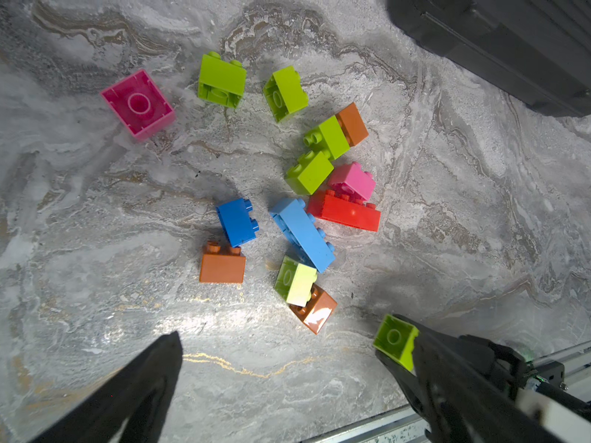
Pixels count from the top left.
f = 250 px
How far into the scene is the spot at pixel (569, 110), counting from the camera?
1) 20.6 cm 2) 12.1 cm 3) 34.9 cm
3

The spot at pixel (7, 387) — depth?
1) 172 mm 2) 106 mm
1

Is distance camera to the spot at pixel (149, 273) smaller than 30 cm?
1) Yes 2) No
1

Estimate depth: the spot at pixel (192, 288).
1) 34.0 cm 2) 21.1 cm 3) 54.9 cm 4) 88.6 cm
2

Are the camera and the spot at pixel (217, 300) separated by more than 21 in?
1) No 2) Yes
1

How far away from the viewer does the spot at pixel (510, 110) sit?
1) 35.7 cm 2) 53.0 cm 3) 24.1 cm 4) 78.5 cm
1

